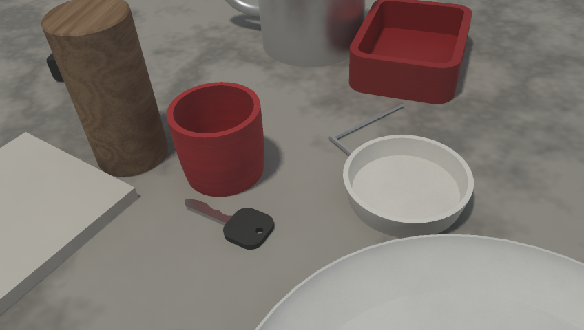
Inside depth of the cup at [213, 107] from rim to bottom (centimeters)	4.1 cm
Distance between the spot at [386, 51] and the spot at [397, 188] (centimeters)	13.7 cm
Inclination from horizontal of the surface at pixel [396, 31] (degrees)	2°
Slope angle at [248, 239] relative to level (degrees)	0°
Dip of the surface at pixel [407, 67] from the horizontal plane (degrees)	89°
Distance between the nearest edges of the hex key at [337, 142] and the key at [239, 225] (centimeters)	6.3 cm
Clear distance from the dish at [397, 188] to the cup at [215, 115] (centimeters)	4.5 cm
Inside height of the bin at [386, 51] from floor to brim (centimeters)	2.1 cm
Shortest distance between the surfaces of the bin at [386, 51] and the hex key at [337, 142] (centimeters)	0.7 cm
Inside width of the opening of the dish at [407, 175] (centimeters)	6.0 cm
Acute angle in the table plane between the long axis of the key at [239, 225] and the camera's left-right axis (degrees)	30°
